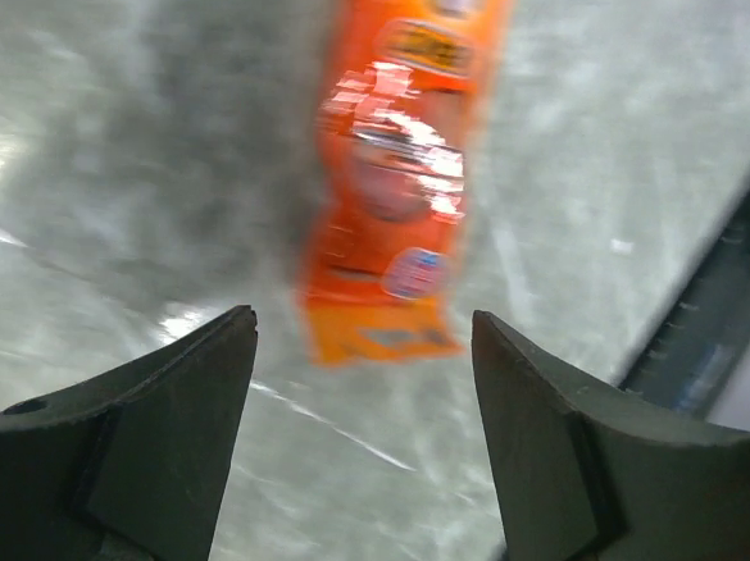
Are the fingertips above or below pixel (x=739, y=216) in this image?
The fingertips appear below pixel (x=739, y=216) in the image.
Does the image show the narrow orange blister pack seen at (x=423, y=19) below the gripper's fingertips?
No.
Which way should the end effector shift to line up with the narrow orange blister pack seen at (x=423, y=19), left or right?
I'm going with right.
